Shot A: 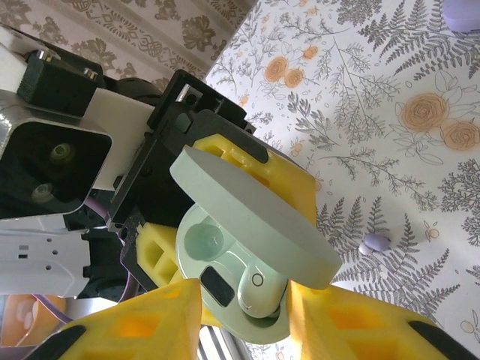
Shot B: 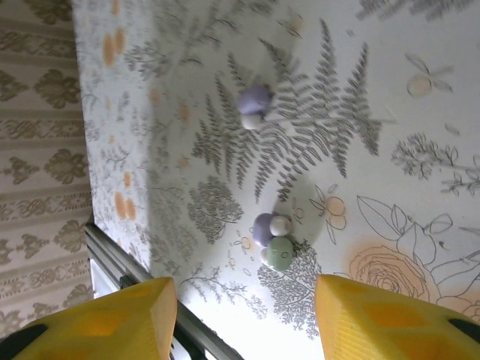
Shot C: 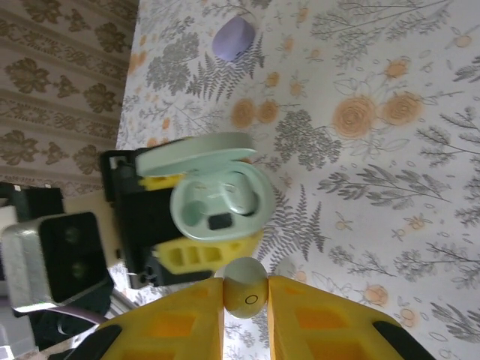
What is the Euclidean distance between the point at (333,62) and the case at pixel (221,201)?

Roughly 22.4 centimeters.

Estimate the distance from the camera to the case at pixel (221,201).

15.5 centimeters, roughly.

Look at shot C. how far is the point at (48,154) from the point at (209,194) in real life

That's roughly 59.0 centimeters.

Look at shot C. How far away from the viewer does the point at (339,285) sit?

I'd estimate 27.0 centimeters.

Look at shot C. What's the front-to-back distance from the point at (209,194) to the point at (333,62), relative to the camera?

by 14.3 centimeters

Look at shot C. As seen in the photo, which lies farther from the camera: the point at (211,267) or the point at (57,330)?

My answer is the point at (57,330).

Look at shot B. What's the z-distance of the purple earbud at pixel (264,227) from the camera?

The camera is 17.8 centimeters from the purple earbud at pixel (264,227).

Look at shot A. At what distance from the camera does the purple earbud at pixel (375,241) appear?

It's roughly 27.2 centimeters from the lens.

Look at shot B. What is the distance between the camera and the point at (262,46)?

Roughly 17.6 centimeters.

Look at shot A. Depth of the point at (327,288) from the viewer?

Around 7.9 centimeters.

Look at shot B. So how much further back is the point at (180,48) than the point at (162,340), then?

Looks like 16.2 centimeters.

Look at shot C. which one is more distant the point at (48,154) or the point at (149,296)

The point at (48,154) is further away.

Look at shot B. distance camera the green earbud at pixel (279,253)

About 17.2 centimeters.

